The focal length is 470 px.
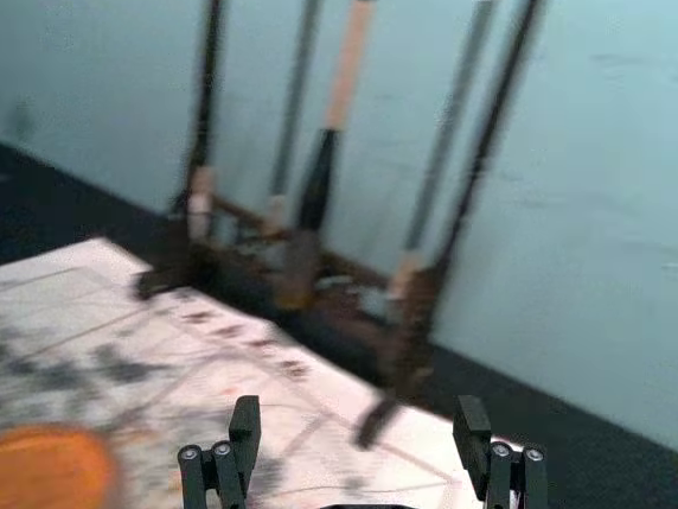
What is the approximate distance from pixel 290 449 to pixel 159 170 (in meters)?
0.442

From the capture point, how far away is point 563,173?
389 millimetres

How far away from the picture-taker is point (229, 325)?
1.380ft

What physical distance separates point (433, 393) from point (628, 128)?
262 millimetres

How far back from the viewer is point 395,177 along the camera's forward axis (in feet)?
1.512

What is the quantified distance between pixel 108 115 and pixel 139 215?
5.97 inches

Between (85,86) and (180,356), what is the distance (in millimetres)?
477

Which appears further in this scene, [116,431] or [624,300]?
[624,300]

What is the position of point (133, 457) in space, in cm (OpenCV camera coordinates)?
(-12.6, 12.4, 28.1)

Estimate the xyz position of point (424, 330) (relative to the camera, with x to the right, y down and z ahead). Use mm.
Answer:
(61, 54, 330)

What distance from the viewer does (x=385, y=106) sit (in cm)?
44.9

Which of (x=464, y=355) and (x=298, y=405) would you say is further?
(x=464, y=355)

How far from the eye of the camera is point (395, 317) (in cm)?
33.7

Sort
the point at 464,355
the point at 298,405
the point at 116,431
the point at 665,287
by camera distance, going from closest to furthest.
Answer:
the point at 116,431 < the point at 298,405 < the point at 665,287 < the point at 464,355

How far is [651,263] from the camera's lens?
1.221 ft

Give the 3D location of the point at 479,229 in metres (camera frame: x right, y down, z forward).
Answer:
(0.129, -0.023, 0.431)

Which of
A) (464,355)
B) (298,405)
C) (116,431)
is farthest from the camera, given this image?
(464,355)

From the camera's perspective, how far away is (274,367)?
1.233ft

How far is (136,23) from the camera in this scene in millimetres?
579

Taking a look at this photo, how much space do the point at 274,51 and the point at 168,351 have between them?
32.5cm

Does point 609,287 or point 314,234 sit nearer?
point 314,234

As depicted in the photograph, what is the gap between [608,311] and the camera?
1.292ft

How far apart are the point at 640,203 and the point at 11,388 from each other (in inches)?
18.88
